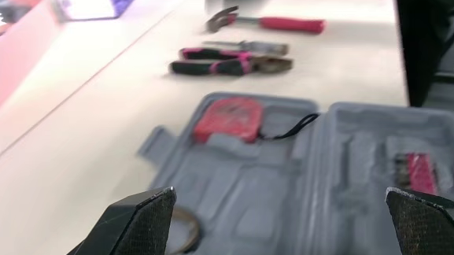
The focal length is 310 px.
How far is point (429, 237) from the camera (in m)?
0.08
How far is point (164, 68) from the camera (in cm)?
41.4
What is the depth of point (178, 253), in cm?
20.9
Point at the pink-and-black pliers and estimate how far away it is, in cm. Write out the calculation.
Position in the image: (230, 63)
Edges: (175, 61), (292, 63)
Size in the image = sqrt((292 - 175)^2 + (63 - 61)^2) = 117 px
Physical size ≈ 14.8 cm
Depth = focal length * physical size / size in the image = 310 * 14.8 / 117 = 39.2 cm
